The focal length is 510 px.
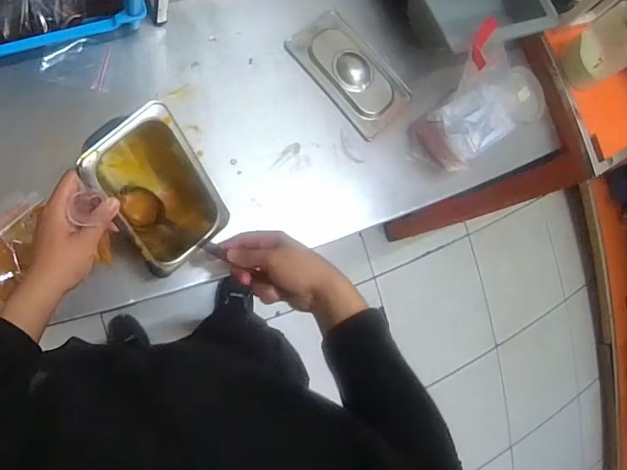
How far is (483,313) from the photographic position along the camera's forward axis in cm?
166.8

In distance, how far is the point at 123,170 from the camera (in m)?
0.543

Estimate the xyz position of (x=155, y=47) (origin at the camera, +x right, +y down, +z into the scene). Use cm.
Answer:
(-20.2, -25.4, 62.9)

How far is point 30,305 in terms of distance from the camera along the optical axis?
392mm

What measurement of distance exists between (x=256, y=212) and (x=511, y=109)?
1.343 feet

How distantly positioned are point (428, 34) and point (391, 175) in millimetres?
245

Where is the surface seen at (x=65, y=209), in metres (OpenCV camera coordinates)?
(-0.220, -0.022, 0.415)

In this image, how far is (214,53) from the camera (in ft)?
2.106

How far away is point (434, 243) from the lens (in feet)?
5.328

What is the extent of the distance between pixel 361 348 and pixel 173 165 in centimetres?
31.6

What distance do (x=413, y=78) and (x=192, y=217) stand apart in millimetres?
407

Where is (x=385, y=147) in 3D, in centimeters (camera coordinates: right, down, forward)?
(10.5, -11.7, 71.0)

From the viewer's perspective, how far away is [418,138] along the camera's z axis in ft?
2.331

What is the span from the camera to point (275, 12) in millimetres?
676

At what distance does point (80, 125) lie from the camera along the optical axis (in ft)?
1.865

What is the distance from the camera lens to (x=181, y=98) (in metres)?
0.622
